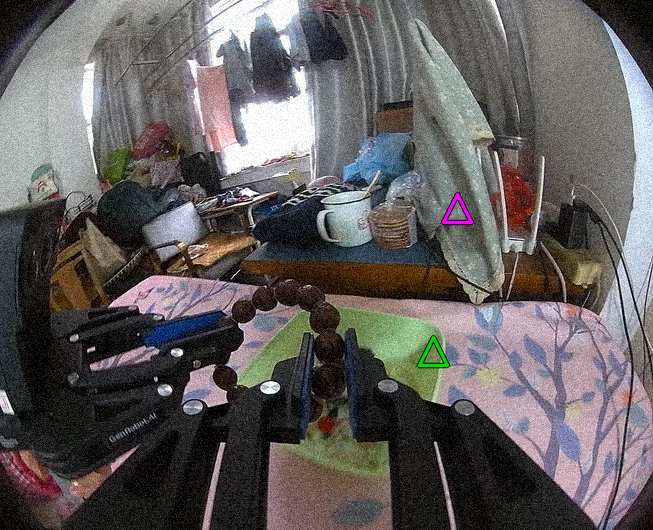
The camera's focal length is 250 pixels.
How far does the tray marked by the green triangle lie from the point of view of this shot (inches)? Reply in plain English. Relative to the camera, the tray marked by the green triangle sits at a depth of 8.9 in.
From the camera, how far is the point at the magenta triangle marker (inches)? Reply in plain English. The estimated depth of the point at the magenta triangle marker from the camera is 11.9 in.
